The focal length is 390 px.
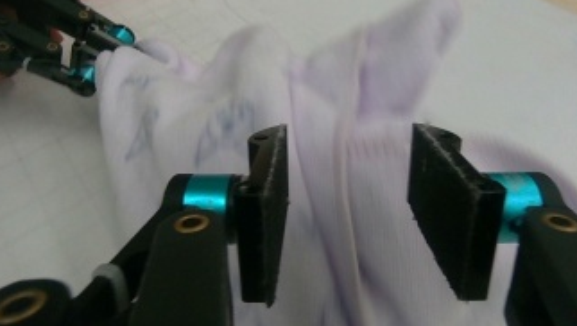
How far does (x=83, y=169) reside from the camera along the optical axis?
0.26m

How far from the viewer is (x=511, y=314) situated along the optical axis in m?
0.07

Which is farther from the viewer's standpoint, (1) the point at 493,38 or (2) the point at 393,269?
(1) the point at 493,38

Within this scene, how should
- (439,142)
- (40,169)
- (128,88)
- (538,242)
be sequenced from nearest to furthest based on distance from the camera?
1. (538,242)
2. (439,142)
3. (128,88)
4. (40,169)

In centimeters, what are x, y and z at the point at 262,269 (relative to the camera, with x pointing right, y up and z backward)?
(-0.5, -2.0, -7.7)

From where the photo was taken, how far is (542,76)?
0.29m

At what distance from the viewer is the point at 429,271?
196mm

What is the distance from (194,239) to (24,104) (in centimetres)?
29.3

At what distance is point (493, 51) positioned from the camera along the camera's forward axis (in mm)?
305

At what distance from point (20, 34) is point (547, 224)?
26.2 centimetres

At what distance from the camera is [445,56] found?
30.3 centimetres

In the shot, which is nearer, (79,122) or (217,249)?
(217,249)

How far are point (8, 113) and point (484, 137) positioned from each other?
0.33 m

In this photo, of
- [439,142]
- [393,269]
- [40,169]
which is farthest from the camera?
[40,169]

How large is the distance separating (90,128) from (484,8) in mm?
344

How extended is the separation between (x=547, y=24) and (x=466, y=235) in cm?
34.4

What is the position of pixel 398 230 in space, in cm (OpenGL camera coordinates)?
(5.8, -3.5, -20.2)

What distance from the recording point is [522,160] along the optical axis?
24.1cm

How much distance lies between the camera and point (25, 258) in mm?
222

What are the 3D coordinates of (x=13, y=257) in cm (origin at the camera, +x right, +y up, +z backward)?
(-15.0, -5.1, -22.2)

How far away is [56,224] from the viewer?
0.764 ft

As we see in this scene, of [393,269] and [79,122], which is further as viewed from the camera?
[79,122]

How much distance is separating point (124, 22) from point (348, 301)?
11.95 inches
